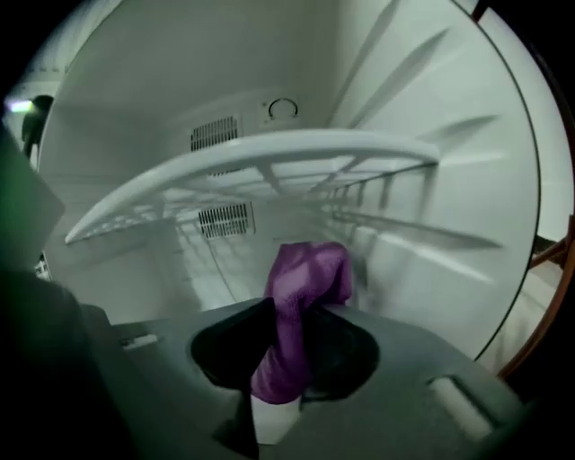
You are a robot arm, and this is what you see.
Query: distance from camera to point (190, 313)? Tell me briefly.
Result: That's 24.4 cm.
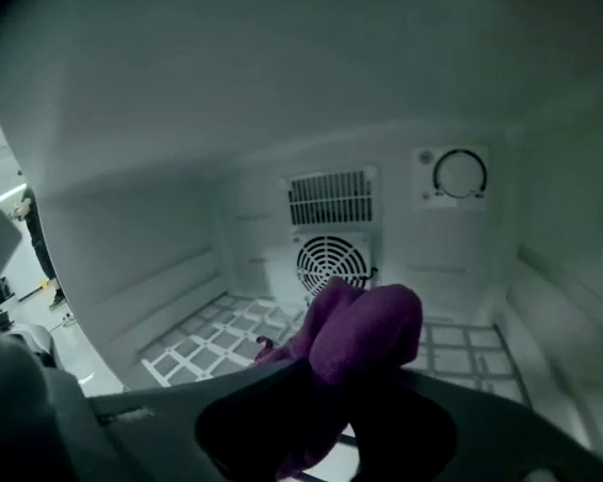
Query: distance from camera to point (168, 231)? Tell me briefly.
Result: That's 21.2 cm.
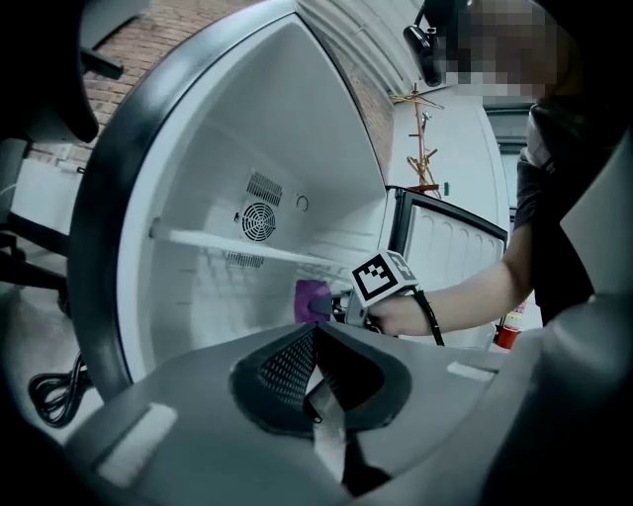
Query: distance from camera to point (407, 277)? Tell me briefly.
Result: That's 18.1 cm.
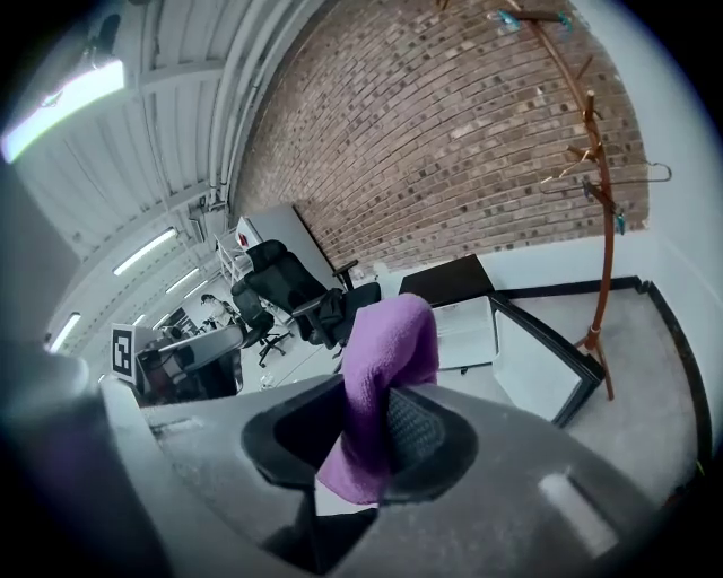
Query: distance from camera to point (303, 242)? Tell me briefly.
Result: That's 171.6 cm.
